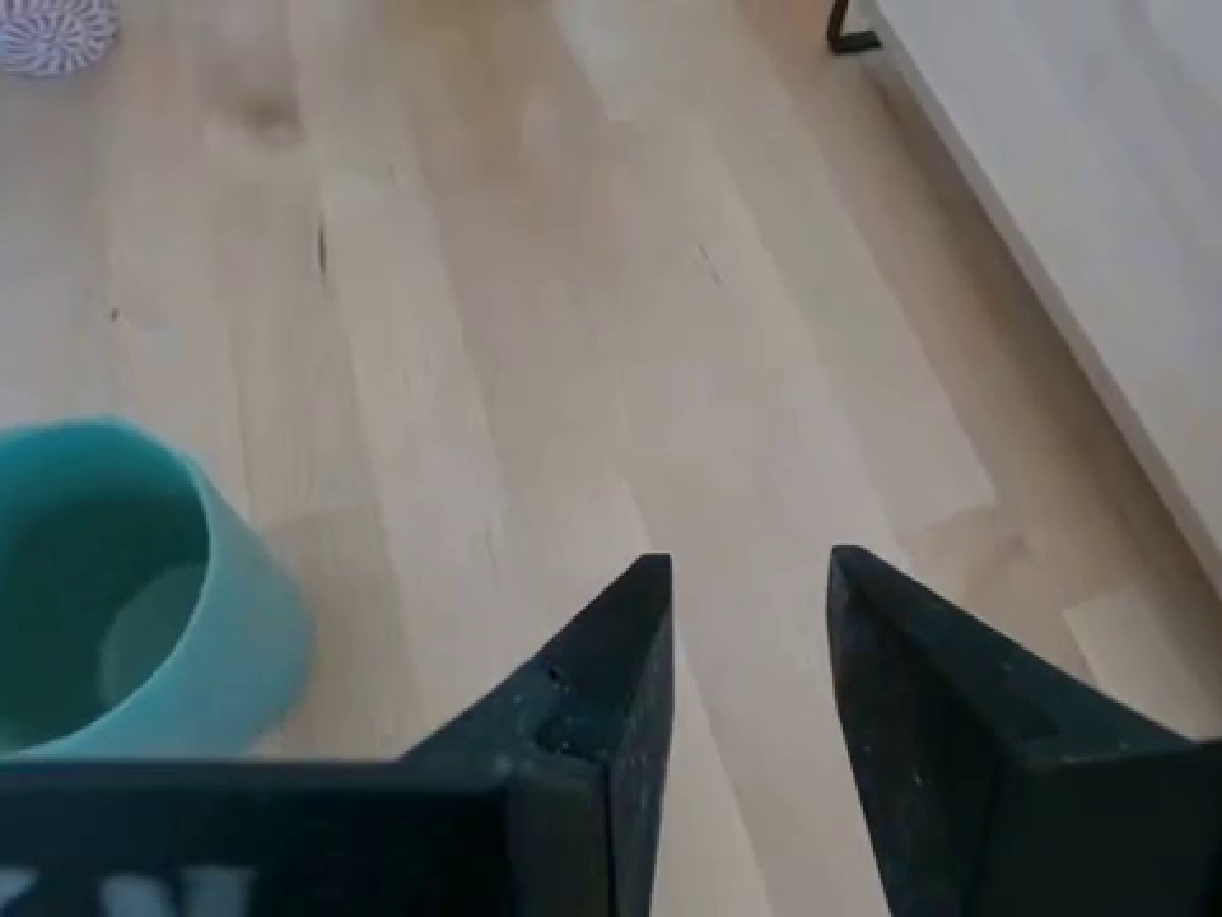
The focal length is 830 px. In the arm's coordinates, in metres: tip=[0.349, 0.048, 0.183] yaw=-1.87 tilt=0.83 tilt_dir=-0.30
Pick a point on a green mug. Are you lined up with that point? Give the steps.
Green mug: pixel (85, 627)
Spot straight below the gripper: (701, 771)
Error right in the picture ≈ -0.206 m
Error up in the picture ≈ 0.040 m
Picture right, in the arm's axes = (cos(yaw), sin(yaw)) = (cos(-1.87), sin(-1.87)) = (-0.295, -0.956)
Picture up, in the arm's axes = (-sin(yaw), cos(yaw)) = (0.956, -0.295)
Move = error right × picture right + error up × picture up = -0.206 × (-0.295, -0.956) + 0.040 × (0.956, -0.295) = (0.099, 0.185) m
Goal = tip + move = (0.349, 0.048) + (0.099, 0.185) = (0.448, 0.233) m
Distance to move = √(0.099² + 0.185²) = 0.210 m
Lined up (within 0.02 m)? 0.210 ≥ 0.02, so no
